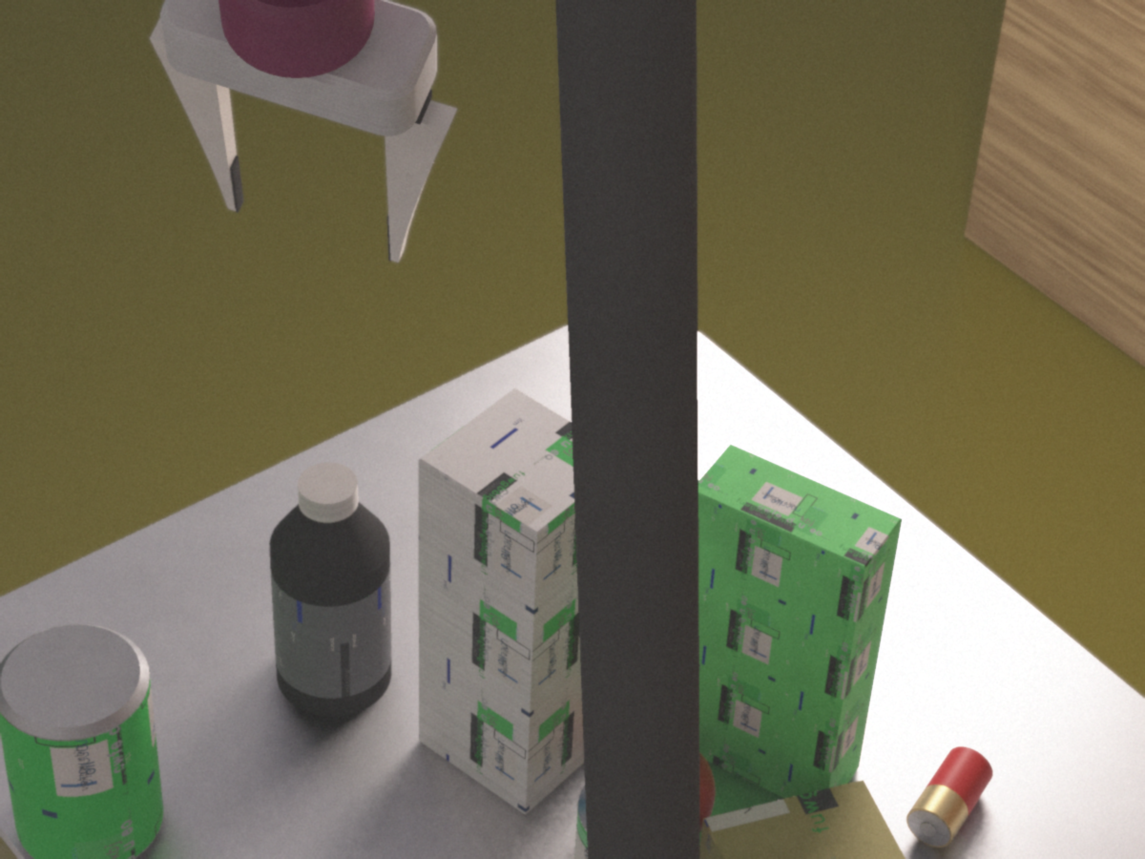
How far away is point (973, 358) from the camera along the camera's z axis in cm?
278.0

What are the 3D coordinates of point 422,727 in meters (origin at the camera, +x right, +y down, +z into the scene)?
(-0.078, 0.155, 1.362)

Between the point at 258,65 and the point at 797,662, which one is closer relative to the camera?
the point at 258,65

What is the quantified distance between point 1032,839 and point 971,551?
1240 millimetres

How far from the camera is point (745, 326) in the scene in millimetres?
2804

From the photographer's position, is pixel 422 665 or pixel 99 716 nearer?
pixel 99 716

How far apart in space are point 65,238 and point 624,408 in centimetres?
213.5

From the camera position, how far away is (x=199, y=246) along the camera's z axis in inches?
112.90

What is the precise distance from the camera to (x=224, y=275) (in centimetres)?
283.3

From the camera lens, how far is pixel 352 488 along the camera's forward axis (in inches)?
51.42

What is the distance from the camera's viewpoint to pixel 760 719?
4.347 feet

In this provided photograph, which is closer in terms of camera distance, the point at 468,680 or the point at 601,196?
the point at 601,196

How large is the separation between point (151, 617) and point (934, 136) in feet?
5.983

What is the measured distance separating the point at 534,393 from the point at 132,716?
1.362 feet

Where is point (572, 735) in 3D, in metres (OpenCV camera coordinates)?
(0.000, 0.156, 1.337)

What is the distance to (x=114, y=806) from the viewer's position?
126.9 cm

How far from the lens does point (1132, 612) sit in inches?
98.98
